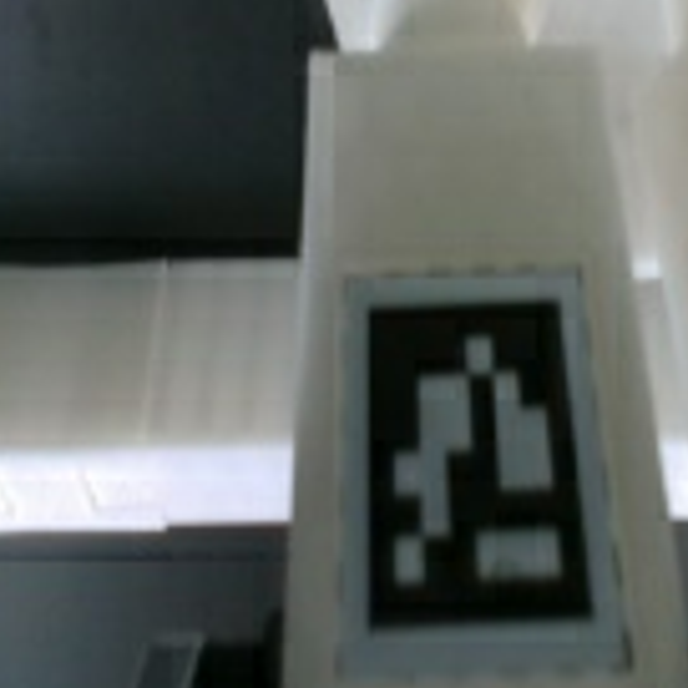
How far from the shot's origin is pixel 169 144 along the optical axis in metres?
0.182

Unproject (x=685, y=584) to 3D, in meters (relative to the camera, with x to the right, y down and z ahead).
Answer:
(0.114, 0.045, 0.260)

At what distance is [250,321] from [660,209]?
0.104 meters

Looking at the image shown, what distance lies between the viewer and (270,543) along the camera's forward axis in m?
0.267

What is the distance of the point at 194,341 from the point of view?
0.637ft

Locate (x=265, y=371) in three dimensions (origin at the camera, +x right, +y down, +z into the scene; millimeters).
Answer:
(-18, 4, 189)

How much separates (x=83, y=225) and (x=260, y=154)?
0.047 m

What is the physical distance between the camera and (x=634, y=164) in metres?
0.151

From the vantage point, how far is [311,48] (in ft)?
0.543

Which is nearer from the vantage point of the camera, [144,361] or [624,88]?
[624,88]

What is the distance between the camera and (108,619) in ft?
0.986

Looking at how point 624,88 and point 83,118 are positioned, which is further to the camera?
point 83,118

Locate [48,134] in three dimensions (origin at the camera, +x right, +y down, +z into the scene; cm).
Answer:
(-6.5, -2.6, 18.4)

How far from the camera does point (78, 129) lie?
182mm

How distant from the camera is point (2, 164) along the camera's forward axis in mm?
190

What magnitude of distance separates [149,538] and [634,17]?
186mm

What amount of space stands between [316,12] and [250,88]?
19 millimetres

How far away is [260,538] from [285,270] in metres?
0.083

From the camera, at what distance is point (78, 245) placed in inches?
7.94

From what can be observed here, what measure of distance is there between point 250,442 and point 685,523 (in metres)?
0.143
